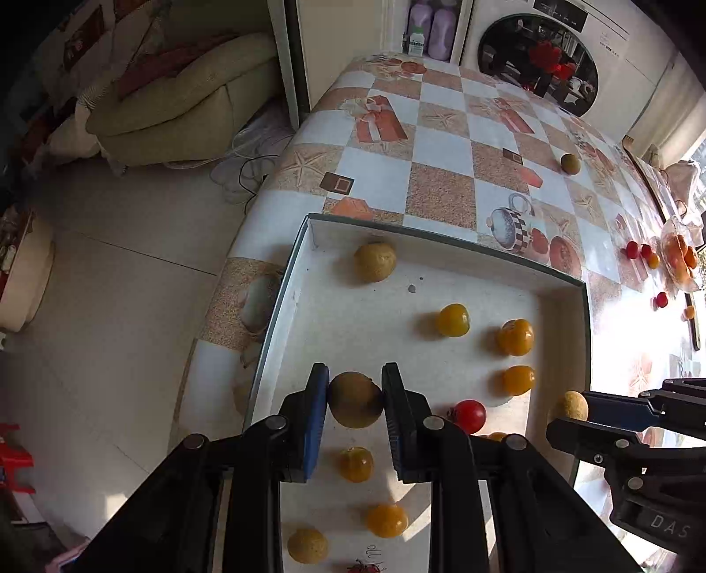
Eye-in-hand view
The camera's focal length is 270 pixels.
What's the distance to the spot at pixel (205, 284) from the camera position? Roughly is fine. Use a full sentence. The estimated depth of the spot at pixel (205, 284) from the camera is 79 cm.
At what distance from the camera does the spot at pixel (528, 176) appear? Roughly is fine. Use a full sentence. The distance from the camera to the spot at pixel (528, 176) is 23 cm.
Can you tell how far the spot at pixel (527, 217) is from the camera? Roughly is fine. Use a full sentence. The spot at pixel (527, 217) has a depth from the camera of 21 cm.
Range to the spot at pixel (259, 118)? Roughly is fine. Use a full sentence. The estimated depth of the spot at pixel (259, 118) from the camera is 95 cm.
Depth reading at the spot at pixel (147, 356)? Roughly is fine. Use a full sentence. From where the picture was taken, the spot at pixel (147, 356) is about 71 cm away.
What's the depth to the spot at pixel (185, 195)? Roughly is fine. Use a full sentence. The distance from the camera to the spot at pixel (185, 195) is 93 cm.
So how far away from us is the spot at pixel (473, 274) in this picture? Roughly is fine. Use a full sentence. The distance between the camera and the spot at pixel (473, 274) comes out to 18 cm.
